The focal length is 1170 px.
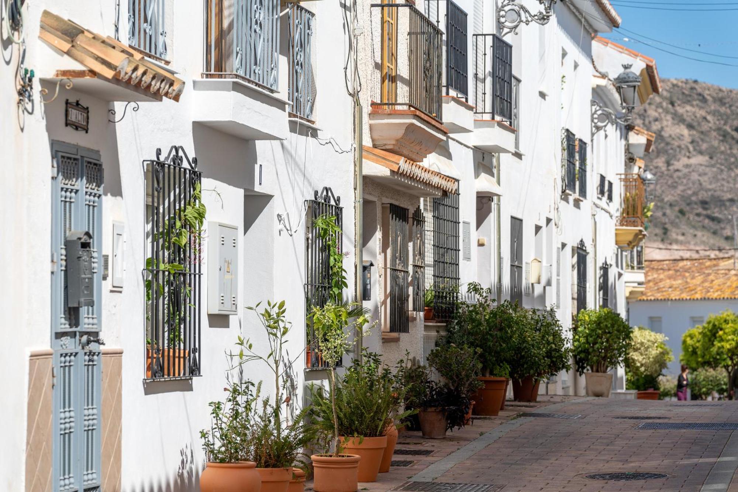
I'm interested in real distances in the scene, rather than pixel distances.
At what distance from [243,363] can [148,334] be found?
71.5 inches

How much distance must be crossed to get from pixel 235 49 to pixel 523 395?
12.8 meters

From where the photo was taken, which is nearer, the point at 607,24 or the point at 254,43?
the point at 254,43

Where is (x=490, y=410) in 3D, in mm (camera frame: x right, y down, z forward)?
(1883, 2562, 18156)

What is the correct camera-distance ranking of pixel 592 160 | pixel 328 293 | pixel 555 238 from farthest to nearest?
pixel 592 160, pixel 555 238, pixel 328 293

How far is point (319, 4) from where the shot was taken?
41.2ft

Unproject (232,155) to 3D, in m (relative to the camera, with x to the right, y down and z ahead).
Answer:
(-1.22, -0.81, 10.46)

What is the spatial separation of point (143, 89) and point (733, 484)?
6.83 metres

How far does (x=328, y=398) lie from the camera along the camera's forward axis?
12.1 metres

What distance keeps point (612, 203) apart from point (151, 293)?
26710 mm

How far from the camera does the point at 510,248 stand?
71.5 feet

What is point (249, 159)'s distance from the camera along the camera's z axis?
35.6ft

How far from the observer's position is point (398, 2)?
15.3 m

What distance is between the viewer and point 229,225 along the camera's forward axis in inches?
404

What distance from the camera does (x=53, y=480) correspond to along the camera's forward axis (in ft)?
24.2

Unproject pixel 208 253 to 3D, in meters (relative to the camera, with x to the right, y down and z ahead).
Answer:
(-1.37, 0.07, 9.94)

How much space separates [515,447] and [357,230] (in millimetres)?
3431

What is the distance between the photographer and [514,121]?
2191 centimetres

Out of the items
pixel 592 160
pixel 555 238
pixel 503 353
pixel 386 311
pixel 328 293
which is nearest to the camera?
pixel 328 293

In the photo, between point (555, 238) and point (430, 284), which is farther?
point (555, 238)

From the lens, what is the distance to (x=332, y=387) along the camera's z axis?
1165cm

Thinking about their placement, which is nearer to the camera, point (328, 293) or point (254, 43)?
point (254, 43)

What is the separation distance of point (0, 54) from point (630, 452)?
378 inches
